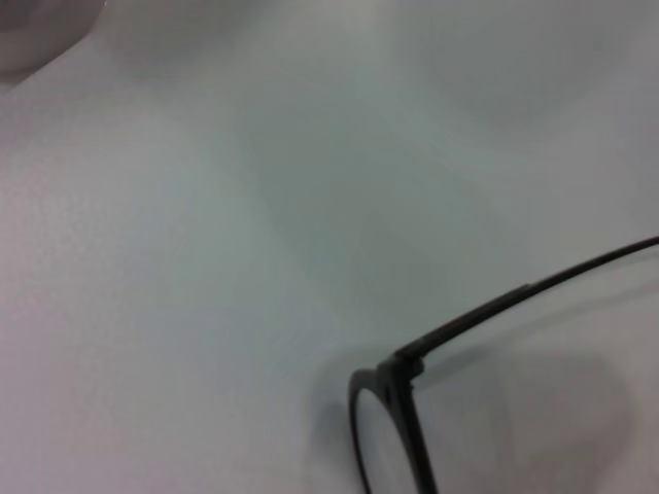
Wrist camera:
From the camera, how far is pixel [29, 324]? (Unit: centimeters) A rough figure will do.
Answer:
I'd estimate 21 centimeters.
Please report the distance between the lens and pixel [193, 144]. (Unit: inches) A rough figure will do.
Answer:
Estimated at 9 inches.
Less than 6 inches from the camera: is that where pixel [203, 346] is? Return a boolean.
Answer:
False
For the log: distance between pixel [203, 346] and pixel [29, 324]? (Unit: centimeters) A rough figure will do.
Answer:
Roughly 6 centimeters.
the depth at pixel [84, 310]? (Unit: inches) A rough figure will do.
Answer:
8 inches from the camera.
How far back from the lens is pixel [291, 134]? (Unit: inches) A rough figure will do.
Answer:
9 inches or so.
